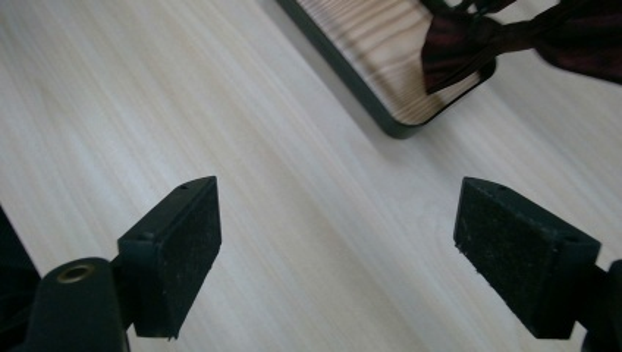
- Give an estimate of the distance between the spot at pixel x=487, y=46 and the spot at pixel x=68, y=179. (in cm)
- about 30.9 cm
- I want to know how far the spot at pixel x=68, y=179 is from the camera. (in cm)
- about 24.3 cm
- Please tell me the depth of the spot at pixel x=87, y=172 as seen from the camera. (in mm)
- about 245 mm
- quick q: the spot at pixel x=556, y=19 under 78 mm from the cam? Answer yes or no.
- no
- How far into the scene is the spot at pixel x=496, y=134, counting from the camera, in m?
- about 0.257 m
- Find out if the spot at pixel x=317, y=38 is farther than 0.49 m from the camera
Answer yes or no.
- no
